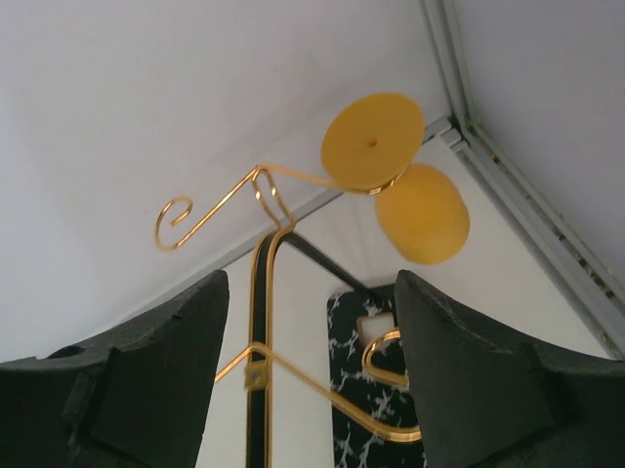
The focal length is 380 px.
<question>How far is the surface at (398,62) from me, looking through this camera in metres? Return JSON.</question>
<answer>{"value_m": 0.511}</answer>
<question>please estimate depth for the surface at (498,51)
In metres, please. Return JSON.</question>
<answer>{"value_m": 0.402}</answer>
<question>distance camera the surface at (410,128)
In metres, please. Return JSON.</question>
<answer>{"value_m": 0.250}</answer>
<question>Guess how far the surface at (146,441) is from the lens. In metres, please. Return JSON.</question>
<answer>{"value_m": 0.076}</answer>
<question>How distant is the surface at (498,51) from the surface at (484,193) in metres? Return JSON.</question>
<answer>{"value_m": 0.189}</answer>
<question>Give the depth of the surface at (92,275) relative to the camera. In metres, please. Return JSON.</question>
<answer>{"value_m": 0.647}</answer>
